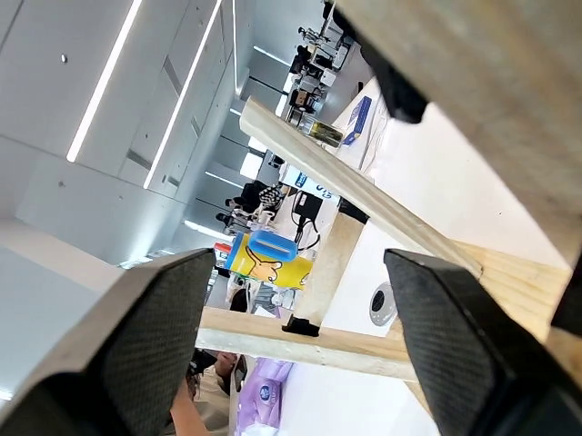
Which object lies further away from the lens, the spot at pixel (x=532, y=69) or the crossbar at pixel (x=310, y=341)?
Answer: I'd go with the crossbar at pixel (x=310, y=341).
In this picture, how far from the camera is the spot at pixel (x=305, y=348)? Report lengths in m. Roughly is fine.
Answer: The spot at pixel (x=305, y=348) sits about 0.15 m away.
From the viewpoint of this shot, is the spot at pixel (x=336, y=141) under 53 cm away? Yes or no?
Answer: no
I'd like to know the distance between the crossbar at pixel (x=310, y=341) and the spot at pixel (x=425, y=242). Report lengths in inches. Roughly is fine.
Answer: Estimated: 4 in.
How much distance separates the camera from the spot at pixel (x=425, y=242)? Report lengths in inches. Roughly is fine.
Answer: It's 7 in away.
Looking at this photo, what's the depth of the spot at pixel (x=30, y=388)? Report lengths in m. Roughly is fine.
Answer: About 0.04 m from the camera.
